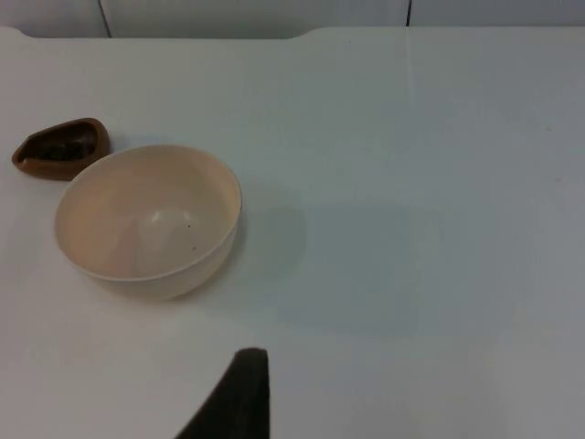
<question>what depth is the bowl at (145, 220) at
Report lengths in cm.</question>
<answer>50.9 centimeters</answer>
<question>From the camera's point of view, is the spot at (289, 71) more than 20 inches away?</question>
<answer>Yes</answer>
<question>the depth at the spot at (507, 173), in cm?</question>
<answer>54.1 centimeters</answer>
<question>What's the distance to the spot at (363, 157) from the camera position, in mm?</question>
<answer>564 millimeters</answer>
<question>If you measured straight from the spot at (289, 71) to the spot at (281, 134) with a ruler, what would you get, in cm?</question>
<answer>11.6 centimeters</answer>
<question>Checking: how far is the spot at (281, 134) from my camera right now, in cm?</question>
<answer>59.2 centimeters</answer>
